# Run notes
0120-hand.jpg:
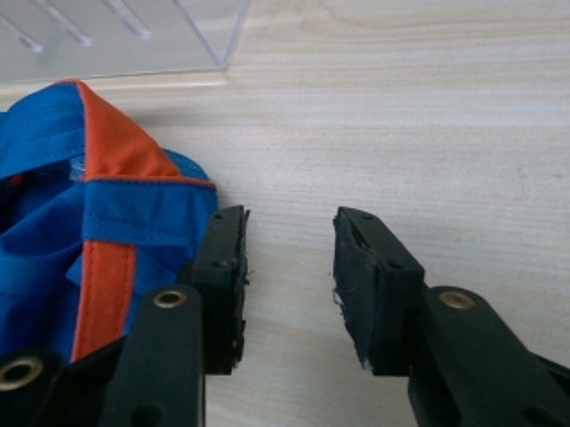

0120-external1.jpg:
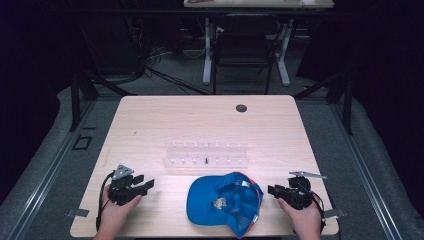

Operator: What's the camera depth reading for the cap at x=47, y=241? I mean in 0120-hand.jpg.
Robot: 14.7 cm
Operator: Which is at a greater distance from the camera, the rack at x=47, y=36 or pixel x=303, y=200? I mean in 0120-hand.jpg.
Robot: the rack at x=47, y=36
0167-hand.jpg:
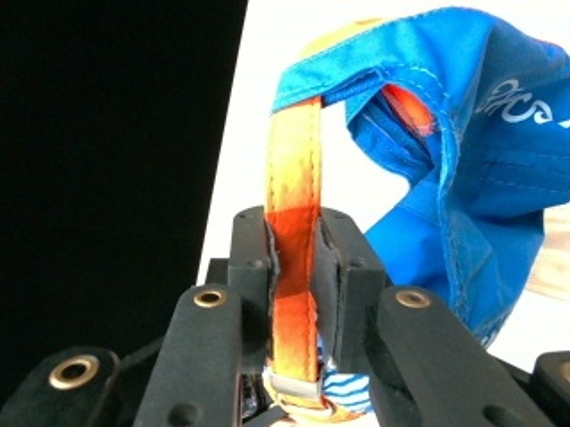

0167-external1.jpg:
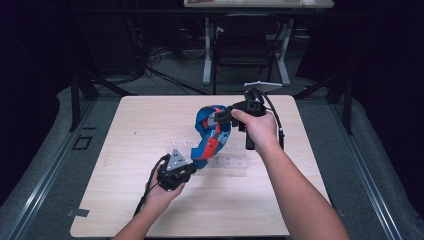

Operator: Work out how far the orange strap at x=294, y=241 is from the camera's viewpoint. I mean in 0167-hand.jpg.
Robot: 10.9 cm
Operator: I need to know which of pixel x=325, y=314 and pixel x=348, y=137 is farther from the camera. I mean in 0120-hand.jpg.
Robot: pixel x=348, y=137
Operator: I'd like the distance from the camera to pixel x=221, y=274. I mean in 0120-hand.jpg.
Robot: 7.5 cm
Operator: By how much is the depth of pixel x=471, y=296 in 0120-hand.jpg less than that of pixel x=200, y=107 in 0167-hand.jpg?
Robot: 109.3 cm
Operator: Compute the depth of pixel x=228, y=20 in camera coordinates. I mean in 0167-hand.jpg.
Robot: 118.0 cm
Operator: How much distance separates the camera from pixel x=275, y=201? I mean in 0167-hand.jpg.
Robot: 10.6 cm
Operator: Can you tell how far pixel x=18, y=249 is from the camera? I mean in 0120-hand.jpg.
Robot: 14.0 cm
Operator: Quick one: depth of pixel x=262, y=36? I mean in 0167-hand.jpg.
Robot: 53.6 cm
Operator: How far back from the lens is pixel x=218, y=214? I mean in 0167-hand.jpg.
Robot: 57.1 cm
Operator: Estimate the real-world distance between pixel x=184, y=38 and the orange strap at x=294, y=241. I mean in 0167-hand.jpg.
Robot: 115.2 cm
